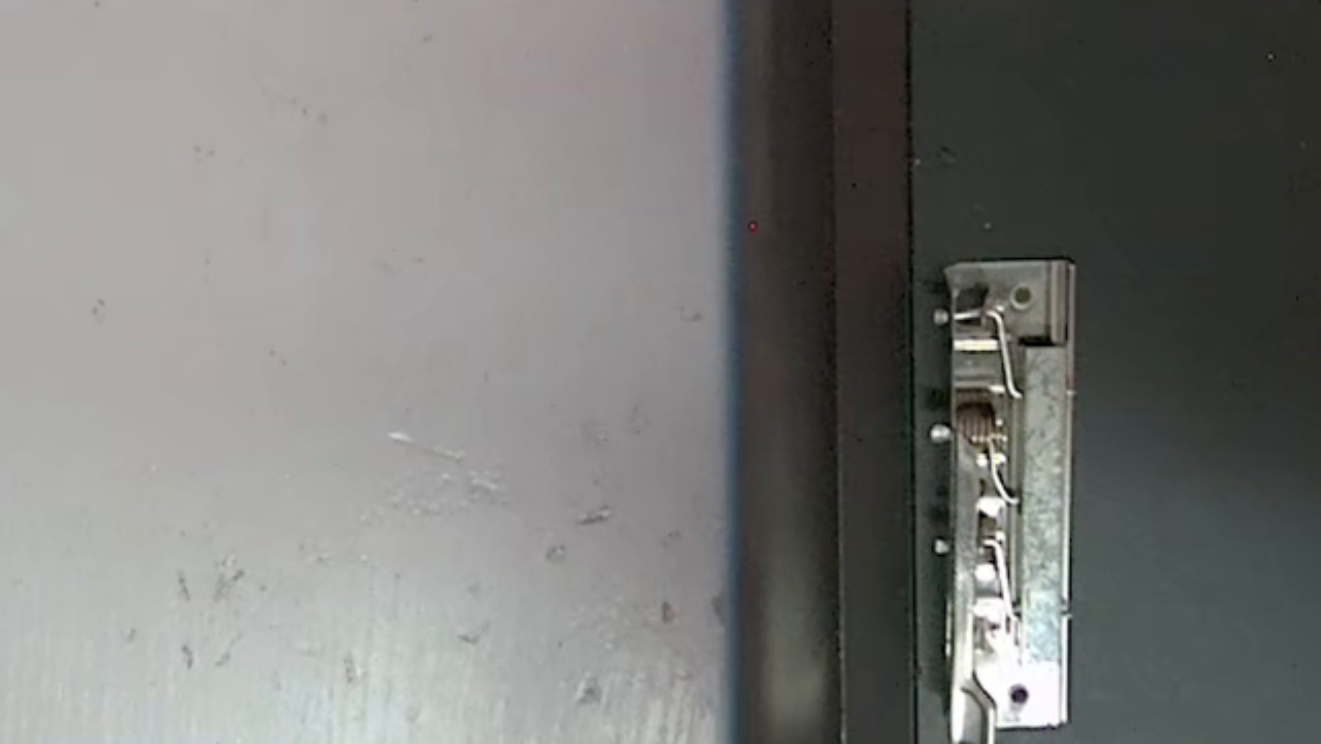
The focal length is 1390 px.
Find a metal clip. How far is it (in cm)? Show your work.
Position in the image: (1000, 299)
Edges: (997, 734), (1003, 262)
Size in pixels = √((1003 − 997)² + (734 − 262)²) = 472 px
Real size ≈ 10.2 cm
Distance = focal length × real size / size in pixels = 1390 × 10.2 / 472 = 30.0 cm
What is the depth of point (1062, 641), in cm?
31.1
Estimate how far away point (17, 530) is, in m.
0.299
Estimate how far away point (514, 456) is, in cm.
30.1
